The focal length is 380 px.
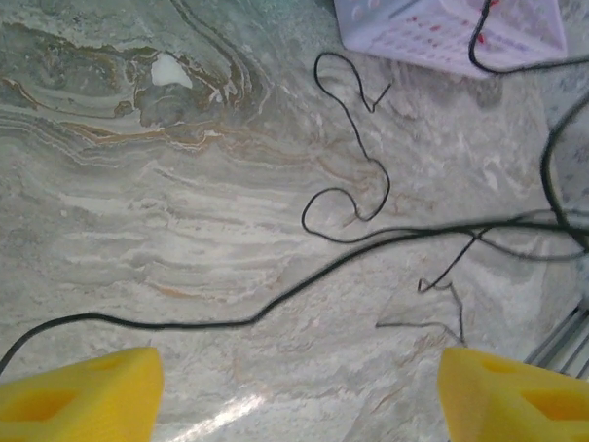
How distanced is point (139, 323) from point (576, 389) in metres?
0.160

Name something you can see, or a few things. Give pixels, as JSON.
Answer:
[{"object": "black cable", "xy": [271, 307]}]

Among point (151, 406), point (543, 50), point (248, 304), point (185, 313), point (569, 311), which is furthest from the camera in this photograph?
point (569, 311)

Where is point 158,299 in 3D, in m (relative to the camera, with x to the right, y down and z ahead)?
(-0.064, 0.037, 0.178)

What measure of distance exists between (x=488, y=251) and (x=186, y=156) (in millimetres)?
330

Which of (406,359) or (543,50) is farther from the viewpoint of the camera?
(543,50)

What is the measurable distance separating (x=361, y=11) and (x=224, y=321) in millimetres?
226

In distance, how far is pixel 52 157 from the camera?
0.522 ft

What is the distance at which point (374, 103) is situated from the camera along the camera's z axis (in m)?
0.304

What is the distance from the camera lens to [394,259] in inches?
11.58

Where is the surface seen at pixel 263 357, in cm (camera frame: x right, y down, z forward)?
(-1.7, 7.6, 21.0)

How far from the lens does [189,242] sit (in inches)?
7.56

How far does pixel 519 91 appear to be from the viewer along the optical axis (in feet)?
1.683

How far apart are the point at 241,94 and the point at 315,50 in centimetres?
8.0

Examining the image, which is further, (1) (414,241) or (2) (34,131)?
(1) (414,241)

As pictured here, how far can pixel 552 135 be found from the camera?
1.999 ft

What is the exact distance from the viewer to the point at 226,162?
21.2cm

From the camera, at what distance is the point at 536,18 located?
38.8 cm
